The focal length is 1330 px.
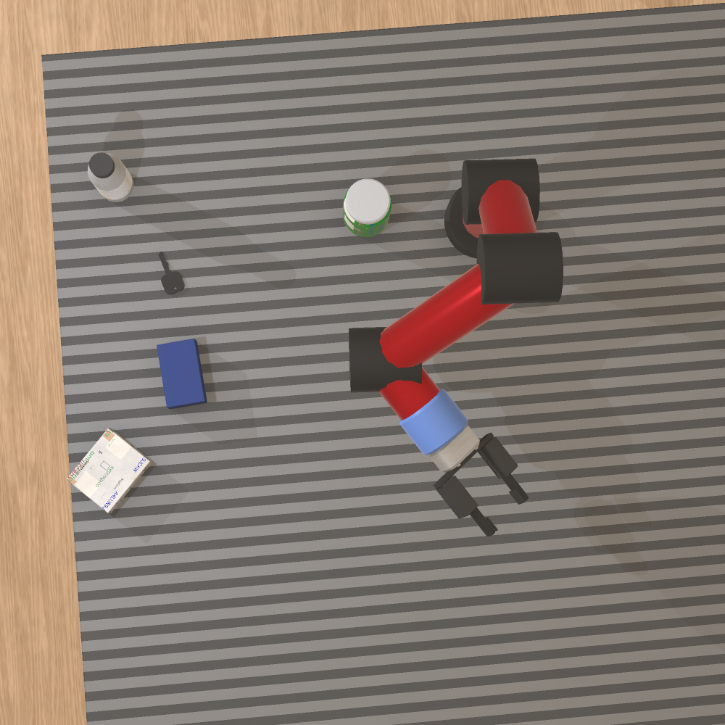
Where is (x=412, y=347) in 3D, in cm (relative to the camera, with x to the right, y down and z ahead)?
(5.7, -1.7, 152.6)

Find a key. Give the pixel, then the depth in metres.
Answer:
(170, 278), 1.756 metres

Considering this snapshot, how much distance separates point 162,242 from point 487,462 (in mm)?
524

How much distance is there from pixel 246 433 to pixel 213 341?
129 mm

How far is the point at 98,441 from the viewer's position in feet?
5.613

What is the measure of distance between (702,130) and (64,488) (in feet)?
4.234

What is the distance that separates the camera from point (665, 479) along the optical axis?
69.00 inches

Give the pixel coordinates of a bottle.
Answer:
(110, 177)

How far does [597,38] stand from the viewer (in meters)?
1.801

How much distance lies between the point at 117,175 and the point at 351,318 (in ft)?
1.164

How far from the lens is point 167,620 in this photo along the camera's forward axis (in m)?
1.721

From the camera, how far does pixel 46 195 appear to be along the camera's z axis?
2451mm

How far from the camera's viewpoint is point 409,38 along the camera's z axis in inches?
70.67

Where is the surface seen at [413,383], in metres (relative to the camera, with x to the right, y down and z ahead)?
(0.060, 0.024, 1.562)

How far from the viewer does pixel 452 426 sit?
1563 millimetres

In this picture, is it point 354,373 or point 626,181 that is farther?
point 626,181

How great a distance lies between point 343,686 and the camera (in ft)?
5.641

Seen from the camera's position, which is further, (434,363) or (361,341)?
(434,363)

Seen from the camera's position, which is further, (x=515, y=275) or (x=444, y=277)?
(x=444, y=277)
